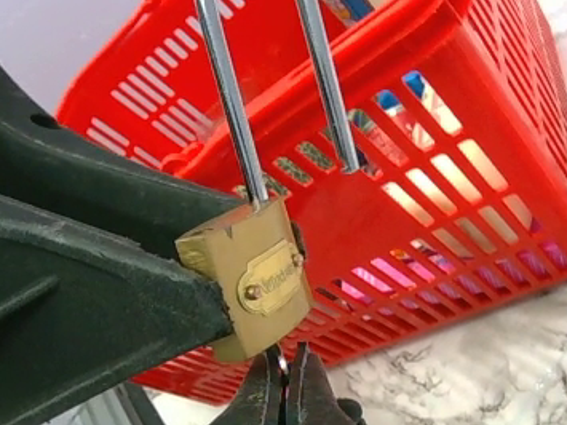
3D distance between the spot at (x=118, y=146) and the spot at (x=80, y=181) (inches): 21.0
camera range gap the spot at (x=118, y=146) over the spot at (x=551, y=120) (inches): 12.2
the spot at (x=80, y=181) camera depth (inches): 6.1
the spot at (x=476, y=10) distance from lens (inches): 11.5
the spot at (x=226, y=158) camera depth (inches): 11.5
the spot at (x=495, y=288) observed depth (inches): 15.8
